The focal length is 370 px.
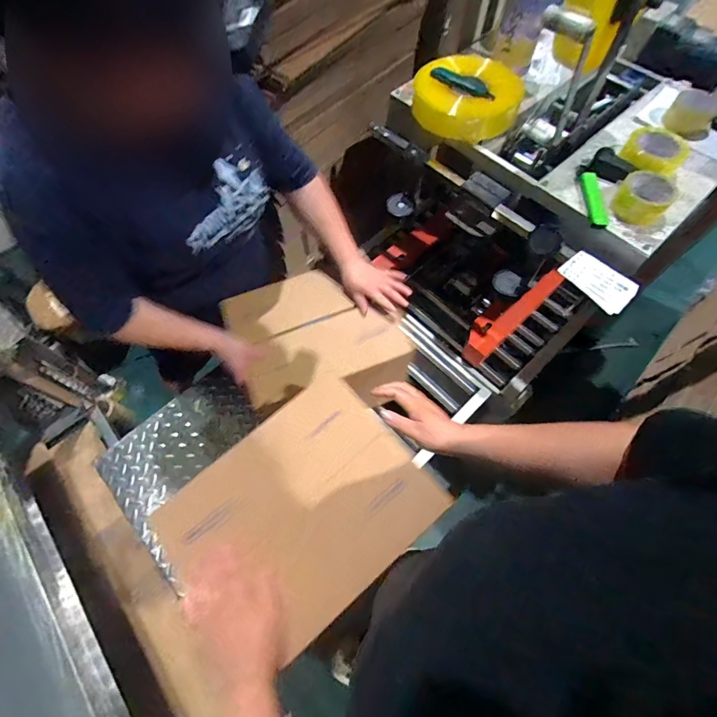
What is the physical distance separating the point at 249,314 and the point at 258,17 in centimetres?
83.3

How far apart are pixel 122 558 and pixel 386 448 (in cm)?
106.0

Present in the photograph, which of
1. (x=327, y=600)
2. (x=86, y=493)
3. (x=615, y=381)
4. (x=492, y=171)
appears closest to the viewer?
(x=327, y=600)

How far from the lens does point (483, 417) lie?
3.693 ft

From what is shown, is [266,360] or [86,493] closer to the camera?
[266,360]

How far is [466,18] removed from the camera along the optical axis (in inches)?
39.75

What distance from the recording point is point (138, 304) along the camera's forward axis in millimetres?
666

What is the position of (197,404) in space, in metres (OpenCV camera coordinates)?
(-0.461, 0.131, 1.069)

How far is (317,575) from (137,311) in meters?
0.533

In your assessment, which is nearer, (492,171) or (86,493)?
(492,171)

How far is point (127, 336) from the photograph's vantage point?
673 millimetres

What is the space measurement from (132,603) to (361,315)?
108.1cm

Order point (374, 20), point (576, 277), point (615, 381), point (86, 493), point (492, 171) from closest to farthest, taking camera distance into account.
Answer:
point (576, 277) → point (492, 171) → point (374, 20) → point (86, 493) → point (615, 381)

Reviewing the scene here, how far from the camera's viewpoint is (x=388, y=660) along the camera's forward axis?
0.259 m

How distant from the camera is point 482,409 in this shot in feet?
3.692

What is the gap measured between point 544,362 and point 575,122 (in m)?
0.605

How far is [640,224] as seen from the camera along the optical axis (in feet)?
2.339

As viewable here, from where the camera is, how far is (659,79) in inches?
36.14

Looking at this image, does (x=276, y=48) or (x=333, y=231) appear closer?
(x=333, y=231)

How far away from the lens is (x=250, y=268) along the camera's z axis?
101.9 cm

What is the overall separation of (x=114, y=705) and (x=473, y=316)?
115.1 centimetres

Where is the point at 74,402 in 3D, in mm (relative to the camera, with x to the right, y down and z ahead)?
(-959, 147, 1266)

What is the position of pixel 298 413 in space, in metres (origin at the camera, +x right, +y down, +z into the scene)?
(-0.093, 0.086, 0.583)
